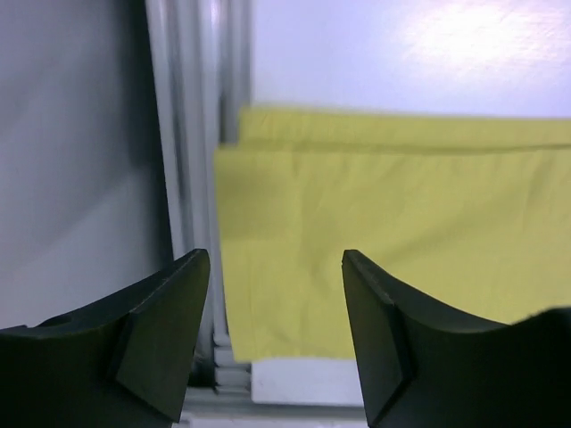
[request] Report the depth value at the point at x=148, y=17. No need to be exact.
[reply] roughly 217 millimetres
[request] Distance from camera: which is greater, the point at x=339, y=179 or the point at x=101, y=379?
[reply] the point at x=339, y=179
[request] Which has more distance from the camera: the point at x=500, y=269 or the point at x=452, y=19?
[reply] the point at x=500, y=269
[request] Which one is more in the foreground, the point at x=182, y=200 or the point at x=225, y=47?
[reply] the point at x=225, y=47
